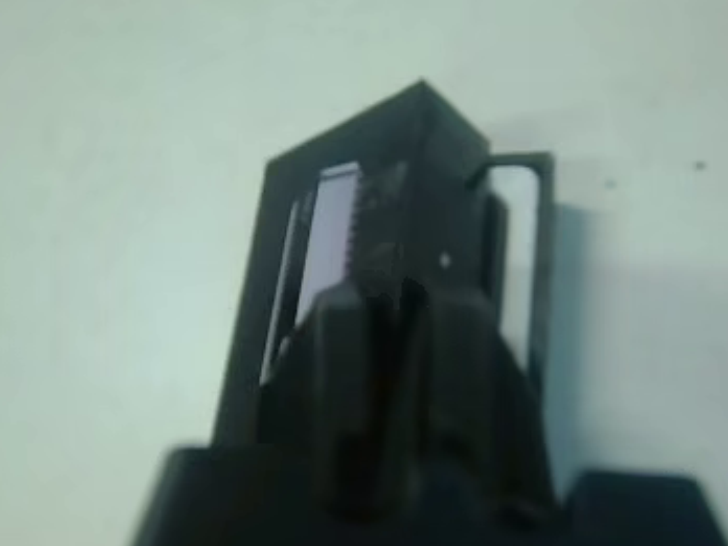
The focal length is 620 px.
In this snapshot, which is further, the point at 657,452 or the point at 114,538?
the point at 114,538

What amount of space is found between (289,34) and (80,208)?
0.275ft

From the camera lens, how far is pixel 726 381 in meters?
0.12

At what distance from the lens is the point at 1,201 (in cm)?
21.3

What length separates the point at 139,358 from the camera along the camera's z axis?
16.9 cm

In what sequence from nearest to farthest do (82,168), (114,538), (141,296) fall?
(114,538)
(141,296)
(82,168)

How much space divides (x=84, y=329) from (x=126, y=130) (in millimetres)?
67

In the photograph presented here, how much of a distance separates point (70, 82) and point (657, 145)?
191 mm

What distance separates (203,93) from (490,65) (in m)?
0.09

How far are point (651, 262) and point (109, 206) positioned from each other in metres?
0.15

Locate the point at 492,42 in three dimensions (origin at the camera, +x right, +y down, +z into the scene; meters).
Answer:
(0.035, -0.061, 0.173)

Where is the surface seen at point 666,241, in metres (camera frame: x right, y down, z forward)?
(0.067, -0.007, 0.135)

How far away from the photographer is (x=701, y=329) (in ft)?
0.41

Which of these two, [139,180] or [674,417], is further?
[139,180]

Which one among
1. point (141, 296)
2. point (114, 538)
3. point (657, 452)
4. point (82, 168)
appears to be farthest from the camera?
point (82, 168)

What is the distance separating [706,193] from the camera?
0.14 m

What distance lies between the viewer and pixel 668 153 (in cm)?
14.3

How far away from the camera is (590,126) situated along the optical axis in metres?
0.15

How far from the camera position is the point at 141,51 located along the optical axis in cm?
22.0

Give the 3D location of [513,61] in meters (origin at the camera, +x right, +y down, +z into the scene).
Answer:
(0.039, -0.055, 0.168)

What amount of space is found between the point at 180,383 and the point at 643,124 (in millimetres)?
131

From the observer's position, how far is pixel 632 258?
13.6 centimetres
